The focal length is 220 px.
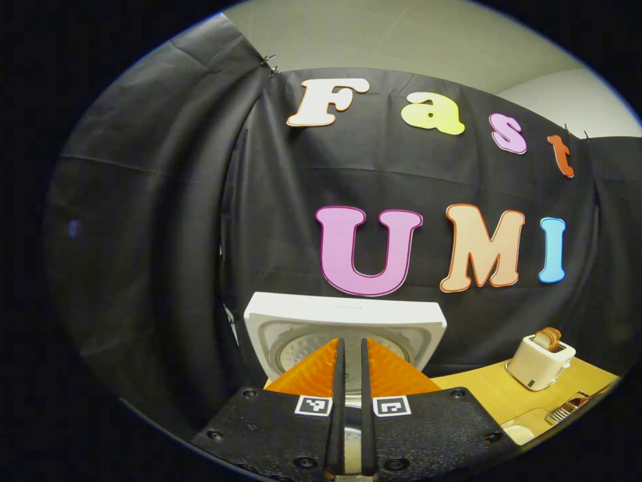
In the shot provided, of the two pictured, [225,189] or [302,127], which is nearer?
[225,189]

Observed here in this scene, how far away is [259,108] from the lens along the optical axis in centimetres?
59.1

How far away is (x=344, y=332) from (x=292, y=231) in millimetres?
455

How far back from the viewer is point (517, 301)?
469 mm

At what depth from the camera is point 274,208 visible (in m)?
0.596

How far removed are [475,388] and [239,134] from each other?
1122 mm

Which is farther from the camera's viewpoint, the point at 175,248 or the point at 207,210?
the point at 207,210

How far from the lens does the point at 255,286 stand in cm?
56.6

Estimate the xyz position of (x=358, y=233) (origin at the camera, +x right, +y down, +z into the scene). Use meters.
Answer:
(0.104, -0.024, 0.581)

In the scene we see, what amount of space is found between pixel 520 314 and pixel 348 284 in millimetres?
652

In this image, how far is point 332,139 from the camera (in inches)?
23.51

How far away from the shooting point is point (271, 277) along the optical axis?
576 millimetres

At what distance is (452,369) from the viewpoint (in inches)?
20.31

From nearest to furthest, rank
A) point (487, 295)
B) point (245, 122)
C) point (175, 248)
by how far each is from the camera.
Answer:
1. point (175, 248)
2. point (487, 295)
3. point (245, 122)

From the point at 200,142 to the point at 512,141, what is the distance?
1.020 meters

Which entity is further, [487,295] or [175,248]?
[487,295]

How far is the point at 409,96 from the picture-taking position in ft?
1.804

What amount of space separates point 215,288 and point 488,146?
3.274 ft

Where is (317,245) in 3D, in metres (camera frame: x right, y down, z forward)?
(-0.009, 0.014, 0.603)

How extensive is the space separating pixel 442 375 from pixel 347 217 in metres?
0.708

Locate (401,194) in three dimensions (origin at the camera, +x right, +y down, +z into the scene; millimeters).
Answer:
(221, -149, 551)

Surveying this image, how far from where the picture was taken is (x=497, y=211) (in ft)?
1.588

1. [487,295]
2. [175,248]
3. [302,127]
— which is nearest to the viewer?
[175,248]
